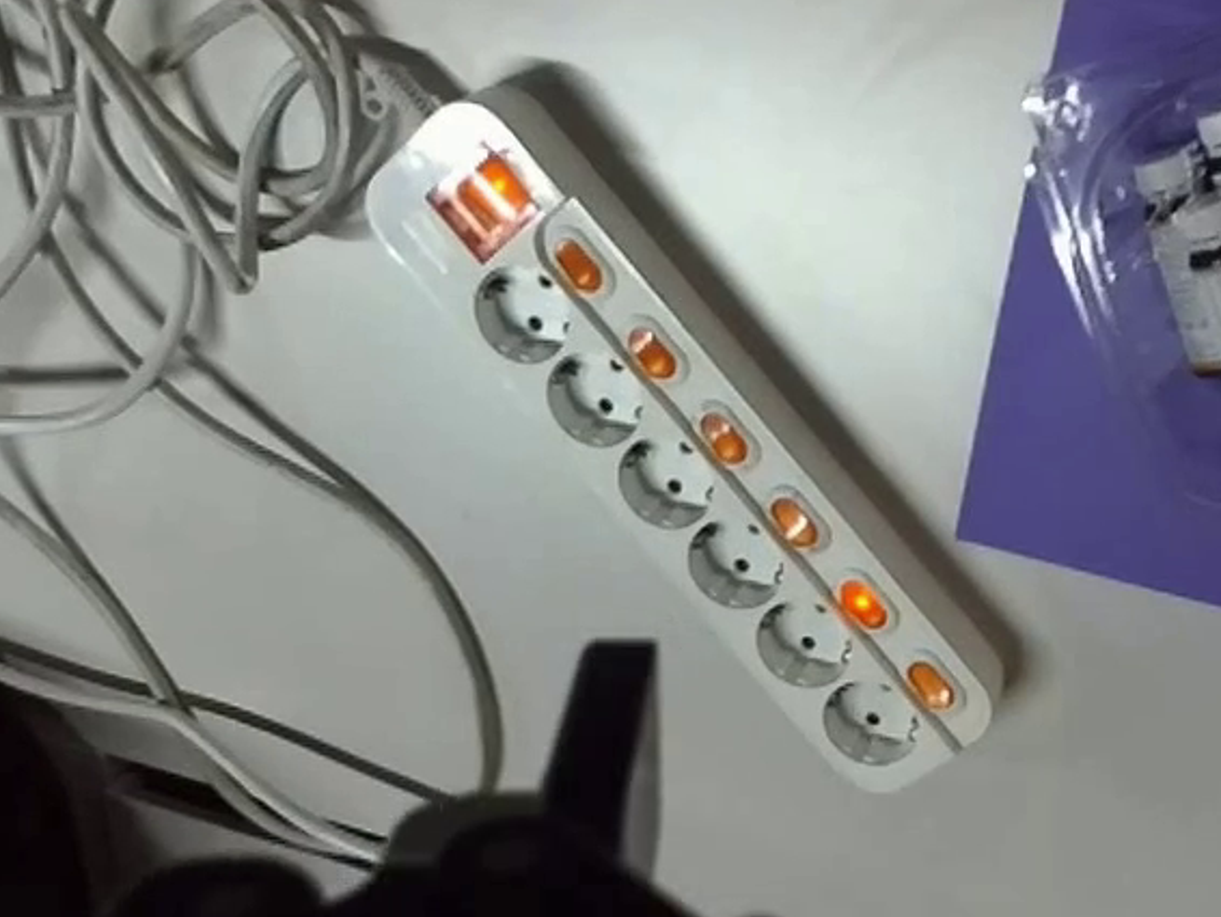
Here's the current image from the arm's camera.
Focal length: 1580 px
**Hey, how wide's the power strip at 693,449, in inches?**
Looks like 3.3 inches.

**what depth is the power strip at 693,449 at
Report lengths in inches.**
23.8 inches from the camera.

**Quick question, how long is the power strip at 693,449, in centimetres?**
Around 31.4 centimetres long.

